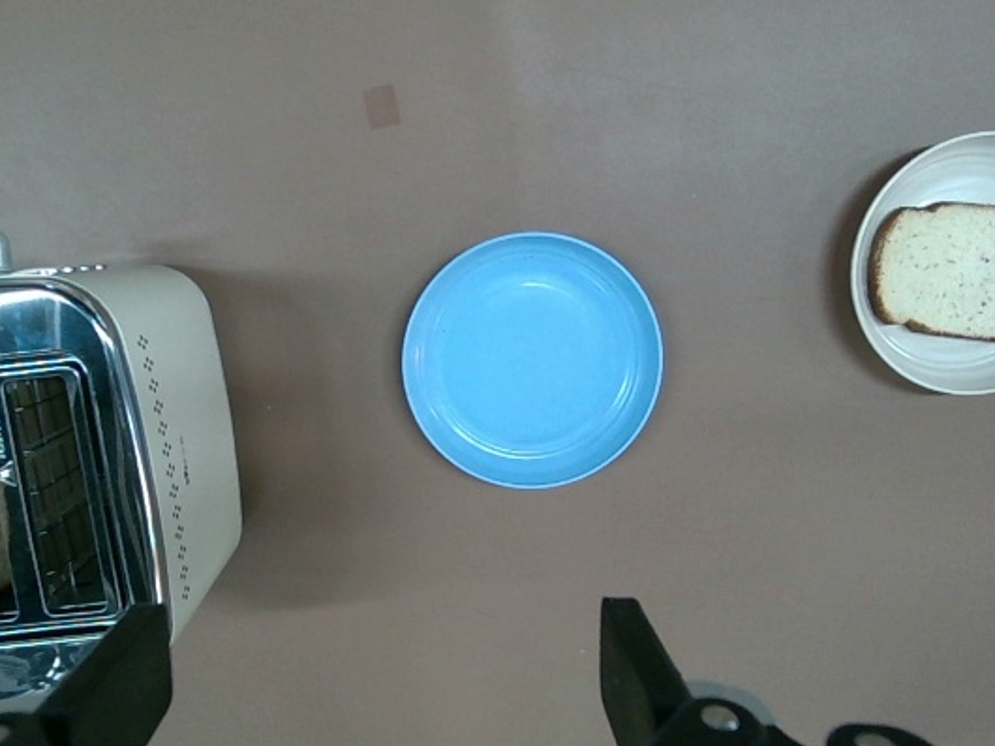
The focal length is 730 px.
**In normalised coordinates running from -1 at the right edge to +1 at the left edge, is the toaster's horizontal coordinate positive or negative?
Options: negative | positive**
positive

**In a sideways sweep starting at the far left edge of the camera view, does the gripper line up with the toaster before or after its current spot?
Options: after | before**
before

